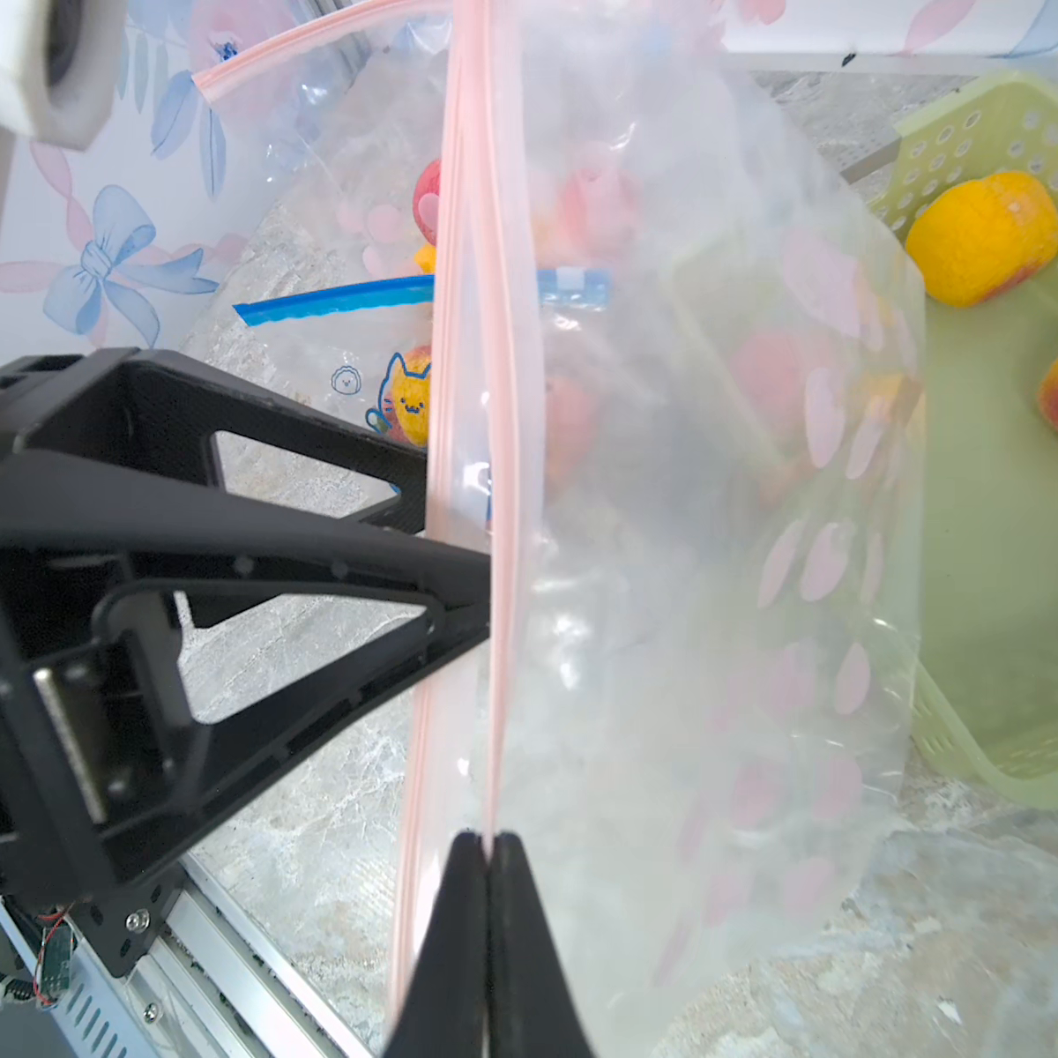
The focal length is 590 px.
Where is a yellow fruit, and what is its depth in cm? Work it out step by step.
Pixel: (986, 236)
Edges: (958, 184), (1010, 288)
Size in pixels = √((1010 - 958)² + (288 - 184)²) = 116 px
Actual size ≈ 6.2 cm
Depth = focal length × actual size / size in pixels = 590 × 6.2 / 116 = 31.5 cm
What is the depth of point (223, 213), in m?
0.694
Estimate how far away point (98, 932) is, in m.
0.399
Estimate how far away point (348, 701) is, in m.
0.116
